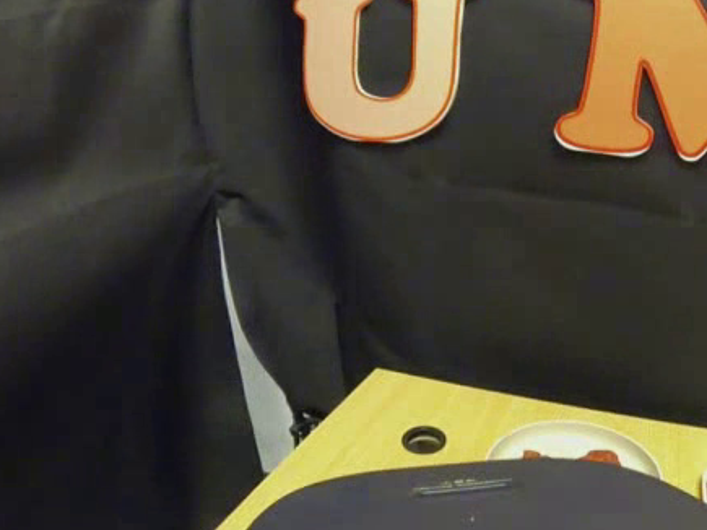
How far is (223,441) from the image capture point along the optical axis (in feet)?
3.487

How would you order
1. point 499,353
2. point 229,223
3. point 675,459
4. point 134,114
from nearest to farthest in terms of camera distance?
point 675,459, point 499,353, point 134,114, point 229,223

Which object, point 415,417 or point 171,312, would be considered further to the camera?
point 171,312

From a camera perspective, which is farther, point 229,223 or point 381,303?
point 229,223

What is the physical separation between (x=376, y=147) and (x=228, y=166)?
13.61 inches

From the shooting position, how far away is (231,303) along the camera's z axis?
1.091m

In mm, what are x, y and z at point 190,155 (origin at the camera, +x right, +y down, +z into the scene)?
(-328, -244, 967)

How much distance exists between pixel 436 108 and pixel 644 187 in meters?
0.315

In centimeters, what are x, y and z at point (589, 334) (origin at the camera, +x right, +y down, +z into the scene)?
(33.0, 10.7, 67.2)

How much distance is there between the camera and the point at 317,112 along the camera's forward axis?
85.2 centimetres

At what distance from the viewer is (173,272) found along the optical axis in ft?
3.096

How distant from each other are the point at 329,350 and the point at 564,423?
0.578m

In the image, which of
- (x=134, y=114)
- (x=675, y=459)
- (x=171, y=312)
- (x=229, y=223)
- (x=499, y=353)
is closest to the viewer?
(x=675, y=459)

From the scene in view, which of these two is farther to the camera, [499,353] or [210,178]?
[210,178]

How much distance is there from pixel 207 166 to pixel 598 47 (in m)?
0.736

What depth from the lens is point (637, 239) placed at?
0.591m

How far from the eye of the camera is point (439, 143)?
2.376 feet

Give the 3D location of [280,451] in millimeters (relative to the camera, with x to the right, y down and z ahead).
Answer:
(-198, 481, 1167)

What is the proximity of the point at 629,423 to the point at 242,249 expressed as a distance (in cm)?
79.4

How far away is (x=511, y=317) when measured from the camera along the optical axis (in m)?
0.741

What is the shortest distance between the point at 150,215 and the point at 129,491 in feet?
1.808

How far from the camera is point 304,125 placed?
0.903 metres

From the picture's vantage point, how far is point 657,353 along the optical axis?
2.026ft
